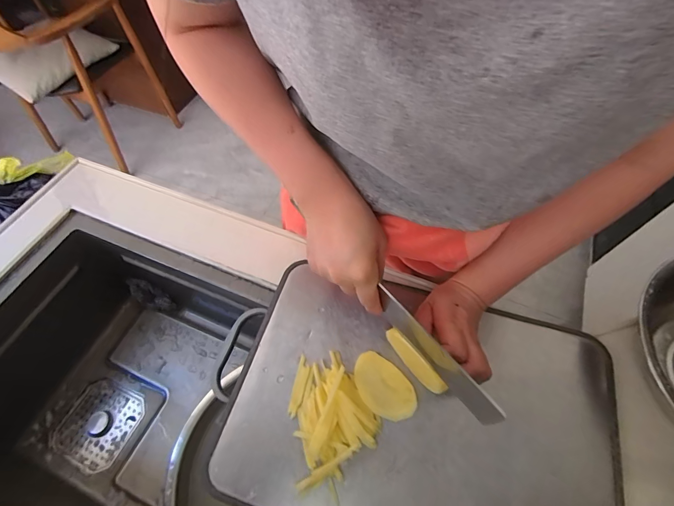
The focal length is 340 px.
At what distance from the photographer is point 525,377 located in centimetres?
40.8

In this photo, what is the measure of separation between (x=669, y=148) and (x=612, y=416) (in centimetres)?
29.4

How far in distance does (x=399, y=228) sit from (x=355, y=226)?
64 mm

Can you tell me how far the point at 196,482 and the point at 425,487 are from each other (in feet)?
1.092

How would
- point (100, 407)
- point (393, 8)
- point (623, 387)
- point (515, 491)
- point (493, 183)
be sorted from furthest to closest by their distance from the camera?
point (100, 407) → point (623, 387) → point (515, 491) → point (493, 183) → point (393, 8)

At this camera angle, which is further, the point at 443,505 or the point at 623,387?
the point at 623,387

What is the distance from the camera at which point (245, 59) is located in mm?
311

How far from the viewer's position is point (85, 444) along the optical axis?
0.590 metres

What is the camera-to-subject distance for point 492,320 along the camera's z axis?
442mm

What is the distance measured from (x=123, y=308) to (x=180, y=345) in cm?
14.5

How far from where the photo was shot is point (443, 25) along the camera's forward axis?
18.0 cm

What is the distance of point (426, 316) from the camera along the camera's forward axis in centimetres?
38.3

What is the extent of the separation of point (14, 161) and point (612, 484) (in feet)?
3.728

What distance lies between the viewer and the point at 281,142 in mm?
322

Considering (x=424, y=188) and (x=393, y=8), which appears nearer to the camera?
(x=393, y=8)

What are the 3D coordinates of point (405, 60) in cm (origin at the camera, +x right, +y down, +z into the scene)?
(3.8, -10.7, 18.8)

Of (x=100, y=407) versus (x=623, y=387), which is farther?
(x=100, y=407)

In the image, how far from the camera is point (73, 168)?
1.998 ft

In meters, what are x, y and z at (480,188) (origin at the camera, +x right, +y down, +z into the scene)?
(0.118, -0.053, 0.279)

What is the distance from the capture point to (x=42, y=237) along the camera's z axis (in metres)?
0.543

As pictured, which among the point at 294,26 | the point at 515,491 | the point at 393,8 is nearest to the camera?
the point at 393,8

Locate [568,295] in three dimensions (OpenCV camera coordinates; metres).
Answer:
(0.835, 0.151, 1.217)

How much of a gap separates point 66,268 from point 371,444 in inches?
22.17
